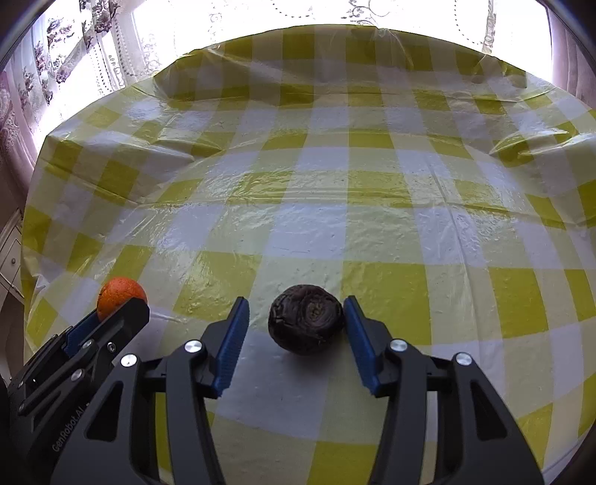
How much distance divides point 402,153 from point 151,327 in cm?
29.9

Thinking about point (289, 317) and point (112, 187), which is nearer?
point (289, 317)

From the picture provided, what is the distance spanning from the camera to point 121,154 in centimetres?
23.6

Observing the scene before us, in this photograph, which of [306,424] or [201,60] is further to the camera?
[201,60]

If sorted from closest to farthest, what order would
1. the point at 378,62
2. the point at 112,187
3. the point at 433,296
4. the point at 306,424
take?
the point at 306,424 → the point at 433,296 → the point at 112,187 → the point at 378,62

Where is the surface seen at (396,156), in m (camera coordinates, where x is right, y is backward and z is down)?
(0.112, -0.229, -0.101)

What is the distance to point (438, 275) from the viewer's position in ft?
0.429

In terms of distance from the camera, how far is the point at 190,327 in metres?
0.134

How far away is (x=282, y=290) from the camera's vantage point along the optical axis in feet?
0.471

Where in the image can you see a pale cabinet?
(9,257)

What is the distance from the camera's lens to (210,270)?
163 mm

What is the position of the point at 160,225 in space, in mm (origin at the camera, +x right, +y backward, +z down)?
(-145, -212, -22)

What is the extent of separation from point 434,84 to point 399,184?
275 mm

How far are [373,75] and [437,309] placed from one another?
0.386 m

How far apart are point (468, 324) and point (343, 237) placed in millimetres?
106

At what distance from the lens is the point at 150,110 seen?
30.9cm

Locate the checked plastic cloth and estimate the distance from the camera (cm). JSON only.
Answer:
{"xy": [373, 187], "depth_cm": 19.7}

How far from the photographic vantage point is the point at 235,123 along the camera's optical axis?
0.323 meters

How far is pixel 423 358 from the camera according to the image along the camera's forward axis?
65mm
